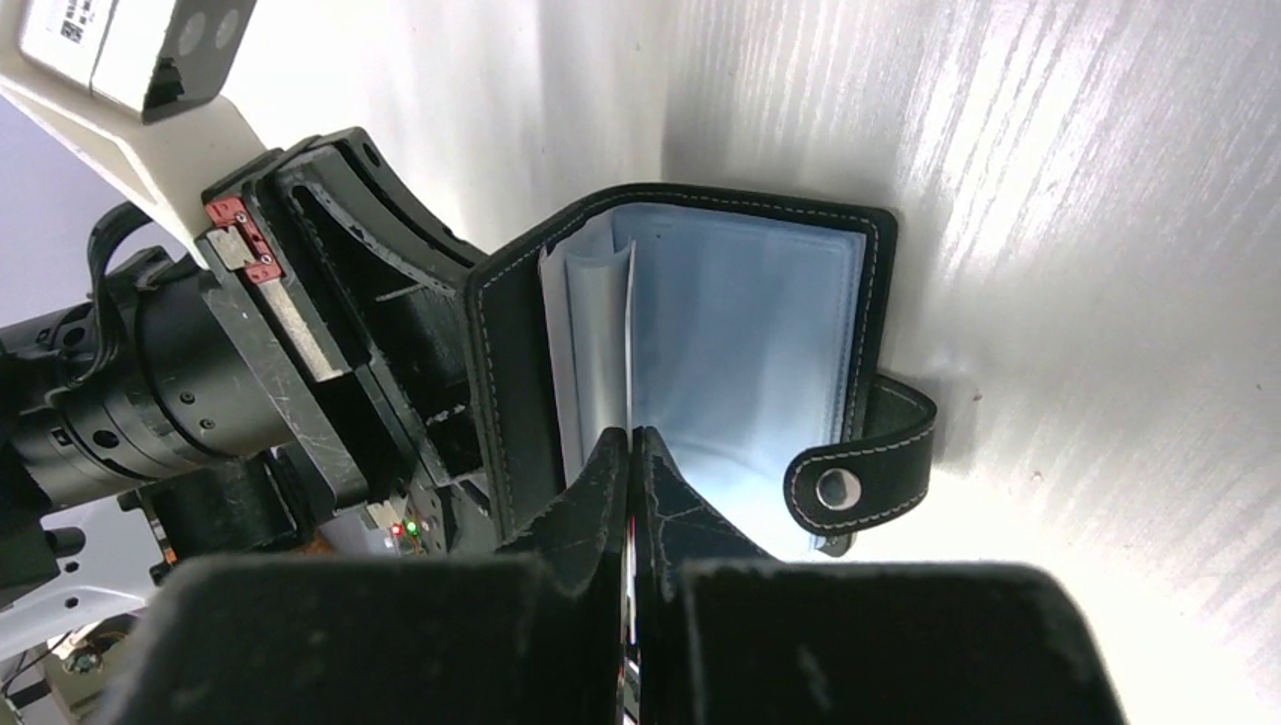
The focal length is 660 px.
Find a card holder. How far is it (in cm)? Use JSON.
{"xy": [789, 429], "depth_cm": 17.4}
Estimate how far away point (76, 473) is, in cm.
17.9
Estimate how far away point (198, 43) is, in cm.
14.7
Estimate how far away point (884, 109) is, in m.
0.141
